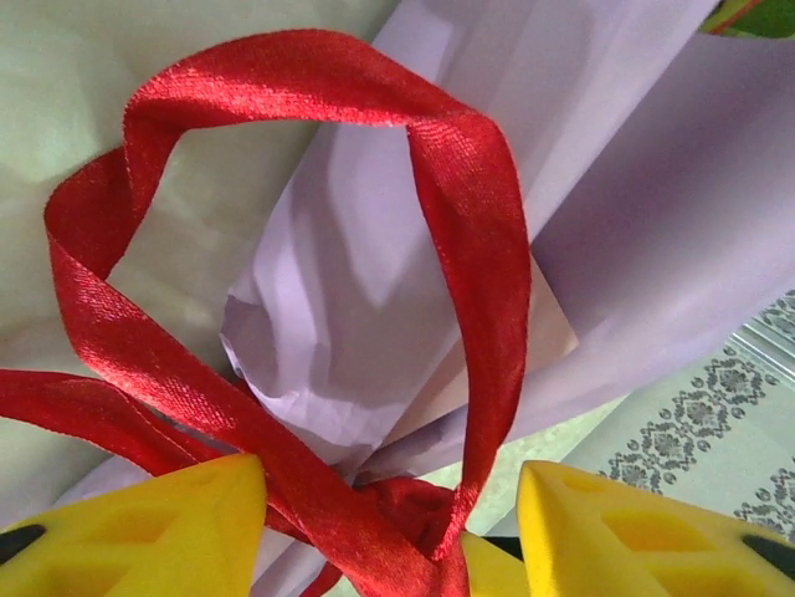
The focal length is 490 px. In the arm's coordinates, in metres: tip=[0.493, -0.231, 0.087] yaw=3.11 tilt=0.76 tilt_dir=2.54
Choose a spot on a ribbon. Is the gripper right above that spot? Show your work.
Ribbon: pixel (472, 249)
Going straight down, the gripper lands at: (330, 402)
Gap right in the picture ≈ 0.025 m
Gap up in the picture ≈ 0.039 m
Picture right, in the arm's axes = (cos(yaw), sin(yaw)) = (cos(3.11), sin(3.11)) = (-1.000, 0.032)
Picture up, in the arm's axes = (-sin(yaw), cos(yaw)) = (-0.032, -1.000)
Move = gap right · picture right + gap up · picture up = 0.025 · (-1.000, 0.032) + 0.039 · (-0.032, -1.000) = (-0.026, -0.038) m
Target = tip + move = (0.493, -0.231) + (-0.026, -0.038) = (0.467, -0.269) m
Distance to move = √((-0.026)² + (-0.038)²) = 0.046 m
Lined up (within 0.02 m)? 0.046 ≥ 0.02, so no
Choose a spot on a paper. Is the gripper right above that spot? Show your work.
Paper: pixel (374, 286)
Going straight down, the gripper lands at: (330, 402)
Gap right in the picture ≈ 0.016 m
Gap up in the picture ≈ 0.023 m
Picture right, in the arm's axes = (cos(yaw), sin(yaw)) = (cos(3.11), sin(3.11)) = (-1.000, 0.032)
Picture up, in the arm's axes = (-sin(yaw), cos(yaw)) = (-0.032, -1.000)
Move = gap right · picture right + gap up · picture up = 0.016 · (-1.000, 0.032) + 0.023 · (-0.032, -1.000) = (-0.017, -0.022) m
Target = tip + move = (0.493, -0.231) + (-0.017, -0.022) = (0.476, -0.253) m
Distance to move = √((-0.017)² + (-0.022)²) = 0.028 m
Lined up (within 0.02 m)? 0.028 ≥ 0.02, so no
